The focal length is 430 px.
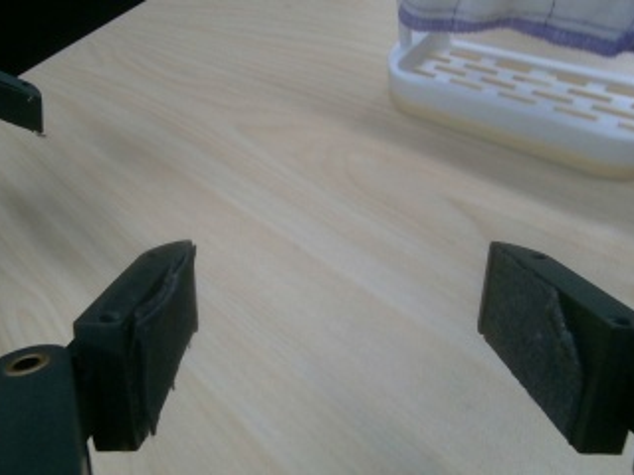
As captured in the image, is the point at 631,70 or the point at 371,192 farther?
the point at 631,70

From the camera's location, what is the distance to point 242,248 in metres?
0.235

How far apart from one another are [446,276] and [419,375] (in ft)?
0.163

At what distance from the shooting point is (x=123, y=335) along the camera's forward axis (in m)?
0.064

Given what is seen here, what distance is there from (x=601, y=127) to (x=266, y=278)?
0.177 metres

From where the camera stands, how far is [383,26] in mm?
351

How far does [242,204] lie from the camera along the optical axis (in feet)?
0.840

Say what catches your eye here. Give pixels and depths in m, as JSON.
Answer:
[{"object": "rack", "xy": [555, 103], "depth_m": 0.243}]

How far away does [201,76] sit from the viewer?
0.357m

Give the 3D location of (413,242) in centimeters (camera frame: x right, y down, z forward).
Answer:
(4.8, 0.3, 21.8)

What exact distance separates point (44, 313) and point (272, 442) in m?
0.153

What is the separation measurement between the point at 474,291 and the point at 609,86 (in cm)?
14.9

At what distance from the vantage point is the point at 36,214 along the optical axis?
0.285 metres

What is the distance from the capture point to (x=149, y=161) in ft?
0.979

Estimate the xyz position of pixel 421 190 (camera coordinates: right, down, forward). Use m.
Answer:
(0.057, -0.025, 0.238)

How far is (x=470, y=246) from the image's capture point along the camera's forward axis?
21.1cm

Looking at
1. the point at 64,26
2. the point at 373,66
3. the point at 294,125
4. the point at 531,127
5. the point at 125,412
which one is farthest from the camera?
the point at 64,26
